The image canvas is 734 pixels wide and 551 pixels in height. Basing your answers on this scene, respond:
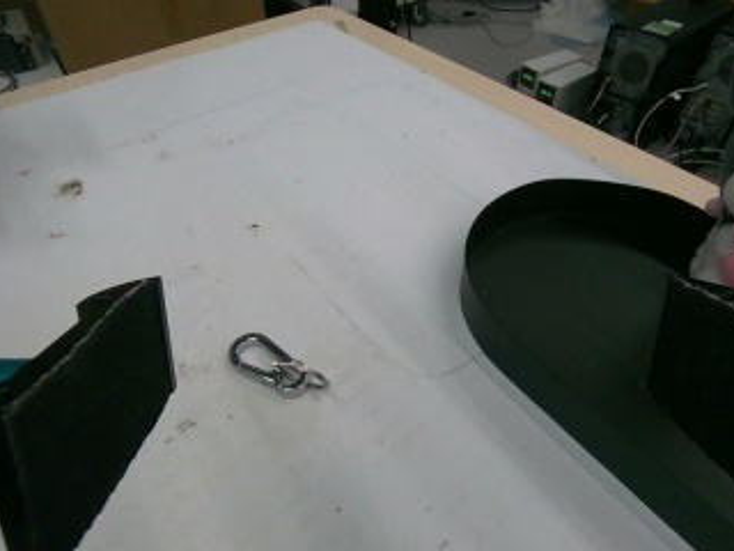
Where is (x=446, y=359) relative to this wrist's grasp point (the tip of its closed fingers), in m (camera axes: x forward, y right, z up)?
(0.148, 0.035, -0.037)

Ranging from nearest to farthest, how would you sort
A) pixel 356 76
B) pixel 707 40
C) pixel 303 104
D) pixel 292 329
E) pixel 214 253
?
1. pixel 292 329
2. pixel 214 253
3. pixel 303 104
4. pixel 356 76
5. pixel 707 40

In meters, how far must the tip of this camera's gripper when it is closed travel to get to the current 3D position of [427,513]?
0.134

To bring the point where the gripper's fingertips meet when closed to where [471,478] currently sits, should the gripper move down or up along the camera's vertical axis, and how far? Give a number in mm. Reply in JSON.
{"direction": "down", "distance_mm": 82}

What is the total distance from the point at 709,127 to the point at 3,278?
68.33 inches

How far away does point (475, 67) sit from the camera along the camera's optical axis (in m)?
2.032

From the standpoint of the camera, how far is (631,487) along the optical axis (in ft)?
0.695

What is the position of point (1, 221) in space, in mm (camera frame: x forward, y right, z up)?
(346, -261, 39)

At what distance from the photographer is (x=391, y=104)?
45.0 cm

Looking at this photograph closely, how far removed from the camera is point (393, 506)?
210 mm

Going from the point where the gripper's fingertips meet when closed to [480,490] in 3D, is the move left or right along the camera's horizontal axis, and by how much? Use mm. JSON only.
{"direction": "right", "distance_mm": 43}

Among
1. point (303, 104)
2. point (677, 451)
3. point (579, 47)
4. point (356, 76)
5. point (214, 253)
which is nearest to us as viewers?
point (677, 451)

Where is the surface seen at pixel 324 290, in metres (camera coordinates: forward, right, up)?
(0.295, -0.025, -0.009)

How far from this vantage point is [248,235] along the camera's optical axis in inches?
12.95

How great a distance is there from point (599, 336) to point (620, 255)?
68 mm

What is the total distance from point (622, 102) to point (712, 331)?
5.242 feet

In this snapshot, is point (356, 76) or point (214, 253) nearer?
point (214, 253)

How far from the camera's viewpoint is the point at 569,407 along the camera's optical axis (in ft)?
0.728

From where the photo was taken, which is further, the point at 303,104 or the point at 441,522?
the point at 303,104

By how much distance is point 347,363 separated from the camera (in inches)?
10.20

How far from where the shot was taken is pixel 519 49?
2.143 metres

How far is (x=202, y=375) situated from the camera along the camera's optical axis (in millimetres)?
256

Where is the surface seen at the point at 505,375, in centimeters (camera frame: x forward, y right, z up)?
(25.3, 7.0, -5.0)

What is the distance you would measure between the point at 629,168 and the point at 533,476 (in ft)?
0.912

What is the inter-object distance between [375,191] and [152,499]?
238 millimetres

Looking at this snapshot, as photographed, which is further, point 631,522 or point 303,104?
point 303,104

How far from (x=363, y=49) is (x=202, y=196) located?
0.921 feet
